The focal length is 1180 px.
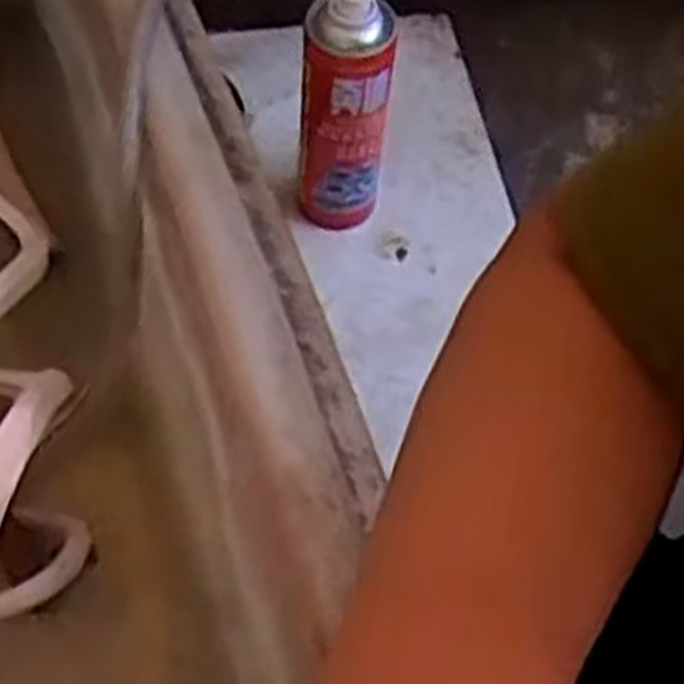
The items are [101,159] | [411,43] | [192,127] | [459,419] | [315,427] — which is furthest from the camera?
[411,43]

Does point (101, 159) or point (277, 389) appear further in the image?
point (101, 159)

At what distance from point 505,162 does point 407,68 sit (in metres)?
0.136

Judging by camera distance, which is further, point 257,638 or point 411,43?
point 411,43

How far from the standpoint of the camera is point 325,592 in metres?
0.567

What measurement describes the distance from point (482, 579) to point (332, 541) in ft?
0.932

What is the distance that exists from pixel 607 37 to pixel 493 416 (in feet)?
3.502

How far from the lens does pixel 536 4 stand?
51.53 inches

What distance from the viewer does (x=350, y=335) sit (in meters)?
0.981

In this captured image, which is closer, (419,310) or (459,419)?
(459,419)

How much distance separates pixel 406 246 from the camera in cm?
103.5

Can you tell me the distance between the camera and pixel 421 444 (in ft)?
0.999

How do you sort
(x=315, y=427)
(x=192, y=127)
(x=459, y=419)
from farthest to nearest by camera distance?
(x=192, y=127) → (x=315, y=427) → (x=459, y=419)

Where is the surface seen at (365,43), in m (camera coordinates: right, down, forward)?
(0.017, -0.221, 0.865)

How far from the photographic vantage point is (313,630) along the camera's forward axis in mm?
581

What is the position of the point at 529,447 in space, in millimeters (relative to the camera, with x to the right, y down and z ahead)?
(49, 28, 315)

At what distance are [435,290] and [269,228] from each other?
32.5 centimetres

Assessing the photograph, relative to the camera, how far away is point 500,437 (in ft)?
1.026

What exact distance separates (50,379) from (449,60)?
64.3 cm

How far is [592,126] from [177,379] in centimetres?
55.3

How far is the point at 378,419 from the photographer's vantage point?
90.1cm

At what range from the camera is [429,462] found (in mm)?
303

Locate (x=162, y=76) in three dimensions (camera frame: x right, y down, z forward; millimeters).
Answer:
(-122, -180, 791)
